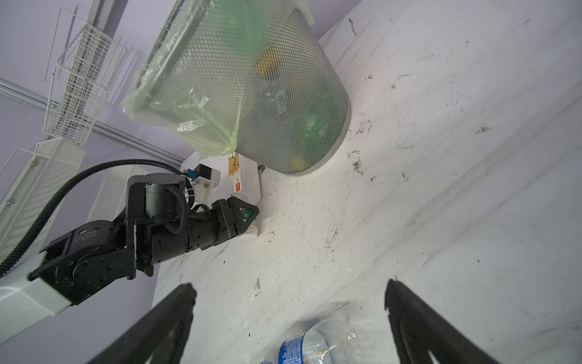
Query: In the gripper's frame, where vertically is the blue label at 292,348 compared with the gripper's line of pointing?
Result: 8.1 inches down
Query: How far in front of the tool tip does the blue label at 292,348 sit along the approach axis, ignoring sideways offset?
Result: 3.0 inches
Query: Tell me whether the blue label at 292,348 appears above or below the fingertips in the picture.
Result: below
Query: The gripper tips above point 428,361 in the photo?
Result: yes
